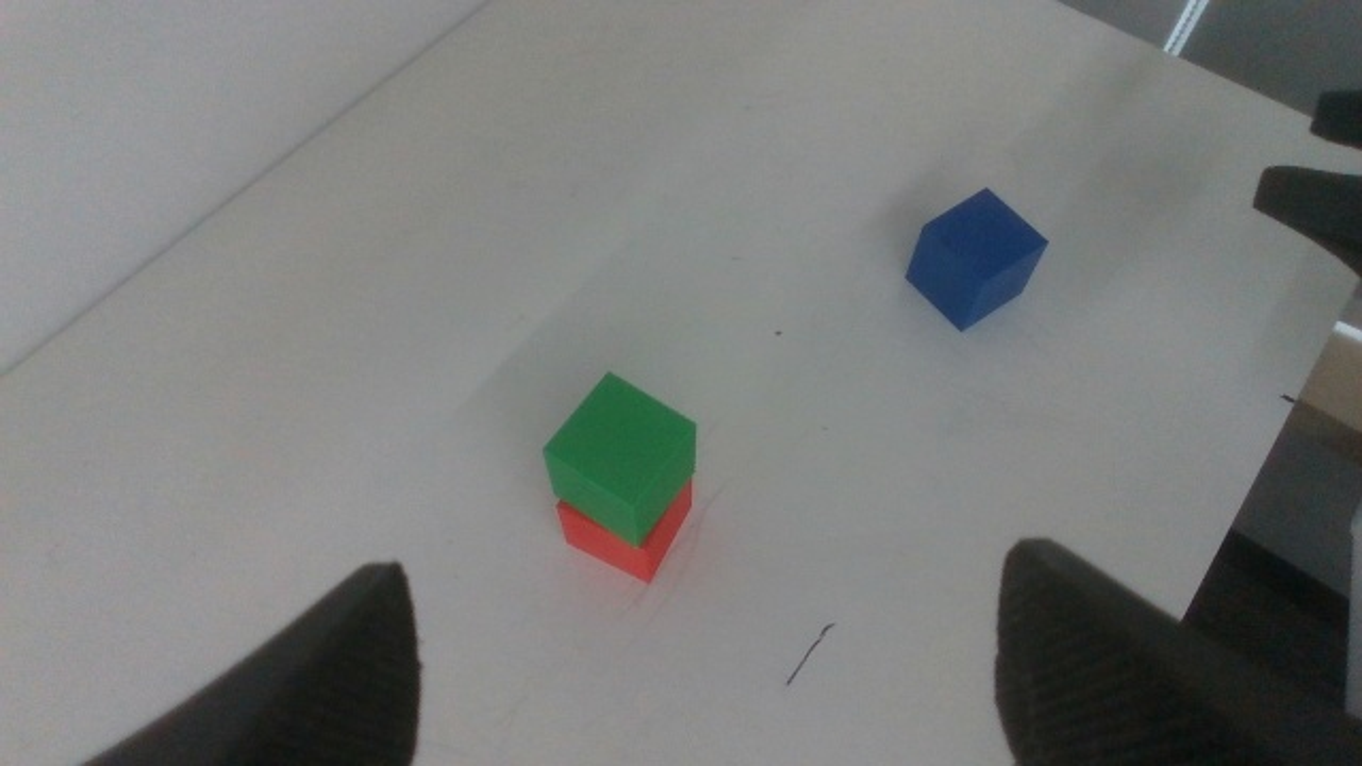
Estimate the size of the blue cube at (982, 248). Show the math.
Actual size ≈ 6.9 cm
Endpoints: (932, 301), (1016, 213)
Size in the image = √((1016 − 932)² + (301 − 213)²) = 122 px
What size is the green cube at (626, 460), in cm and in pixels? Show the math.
Actual size ≈ 6.1 cm
Endpoints: (566, 421), (675, 492)
Size in the image = √((675 − 566)² + (492 − 421)²) = 130 px
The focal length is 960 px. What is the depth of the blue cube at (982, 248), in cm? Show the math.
Depth = focal length × actual size ÷ size in the image = 960 × 6.9 ÷ 122 = 54.3 cm
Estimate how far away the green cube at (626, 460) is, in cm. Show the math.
Depth = focal length × actual size ÷ size in the image = 960 × 6.1 ÷ 130 = 45.0 cm
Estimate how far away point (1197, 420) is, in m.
0.544
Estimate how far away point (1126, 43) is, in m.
0.702
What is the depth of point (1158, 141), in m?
0.652
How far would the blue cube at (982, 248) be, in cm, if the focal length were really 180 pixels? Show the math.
Depth = focal length × actual size ÷ size in the image = 180 × 6.9 ÷ 122 = 10.2 cm
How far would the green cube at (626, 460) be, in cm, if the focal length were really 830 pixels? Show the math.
Depth = focal length × actual size ÷ size in the image = 830 × 6.1 ÷ 130 = 38.9 cm
